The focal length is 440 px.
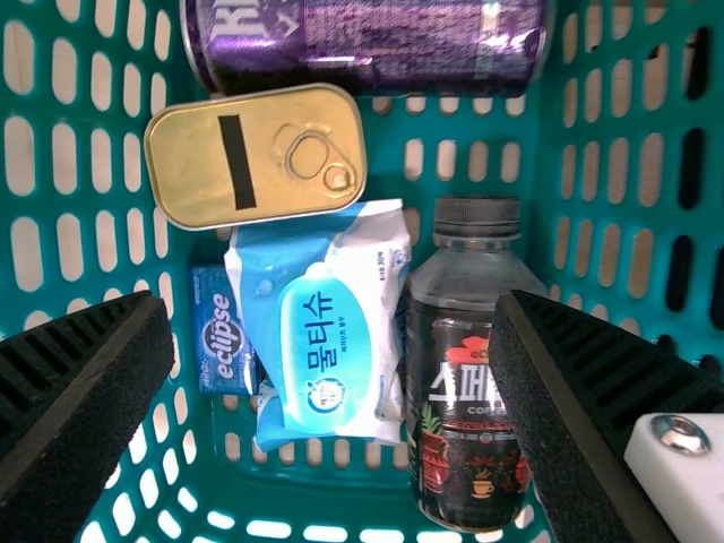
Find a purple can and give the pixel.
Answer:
(368, 43)

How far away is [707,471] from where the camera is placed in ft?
0.181

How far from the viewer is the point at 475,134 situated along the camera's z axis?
0.799 ft

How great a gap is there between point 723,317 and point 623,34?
115mm

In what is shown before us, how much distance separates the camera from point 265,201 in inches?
8.16

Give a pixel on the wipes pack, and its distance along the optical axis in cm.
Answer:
[328, 339], 21.1 cm

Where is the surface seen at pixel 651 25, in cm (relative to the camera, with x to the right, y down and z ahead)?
(10.5, -8.7, 15.8)

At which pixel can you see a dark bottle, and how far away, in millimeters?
(466, 396), 200 millimeters

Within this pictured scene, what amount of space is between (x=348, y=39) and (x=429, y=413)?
0.171 meters

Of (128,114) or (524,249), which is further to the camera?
(524,249)

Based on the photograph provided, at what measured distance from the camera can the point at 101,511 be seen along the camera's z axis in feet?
0.642

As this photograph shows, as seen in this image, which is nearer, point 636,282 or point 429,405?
point 636,282

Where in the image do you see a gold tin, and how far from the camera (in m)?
(255, 157), 0.204 m

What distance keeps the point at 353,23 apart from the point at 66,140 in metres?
0.122

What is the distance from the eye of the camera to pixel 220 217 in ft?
0.687

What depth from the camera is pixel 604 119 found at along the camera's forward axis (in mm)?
184

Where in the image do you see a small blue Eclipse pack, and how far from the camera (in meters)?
[223, 329], 0.248 meters

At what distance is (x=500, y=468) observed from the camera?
0.679 feet

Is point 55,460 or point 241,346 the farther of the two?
point 241,346

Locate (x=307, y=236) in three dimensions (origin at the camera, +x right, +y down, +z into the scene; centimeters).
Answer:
(-2.7, -1.3, 21.7)

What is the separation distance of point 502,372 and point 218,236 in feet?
0.655

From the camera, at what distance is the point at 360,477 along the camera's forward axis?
0.940 ft
